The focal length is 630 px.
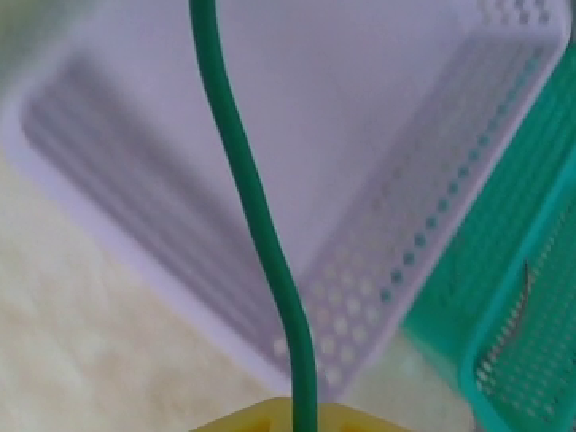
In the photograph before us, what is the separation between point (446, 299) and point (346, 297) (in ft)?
0.303

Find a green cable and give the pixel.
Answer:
(241,169)

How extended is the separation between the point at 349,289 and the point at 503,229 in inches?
5.25

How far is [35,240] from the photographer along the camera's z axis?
29.8 cm

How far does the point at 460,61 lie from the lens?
483 millimetres

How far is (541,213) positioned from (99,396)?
31.0 cm

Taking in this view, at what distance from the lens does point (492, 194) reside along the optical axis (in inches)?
18.97

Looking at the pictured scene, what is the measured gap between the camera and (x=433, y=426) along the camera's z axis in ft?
2.036

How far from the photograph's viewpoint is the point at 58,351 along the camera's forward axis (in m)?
0.320

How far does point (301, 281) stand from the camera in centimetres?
42.4

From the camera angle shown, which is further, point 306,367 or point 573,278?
point 573,278

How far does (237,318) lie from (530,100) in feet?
0.824

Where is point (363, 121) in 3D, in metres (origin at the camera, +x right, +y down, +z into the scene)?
(0.053, -0.066, 0.437)

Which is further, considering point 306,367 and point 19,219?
point 19,219

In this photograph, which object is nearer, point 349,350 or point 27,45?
point 27,45

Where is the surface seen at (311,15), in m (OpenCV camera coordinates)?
(0.014, -0.123, 0.381)

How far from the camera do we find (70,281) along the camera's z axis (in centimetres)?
31.6

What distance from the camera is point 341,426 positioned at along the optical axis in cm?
8.2
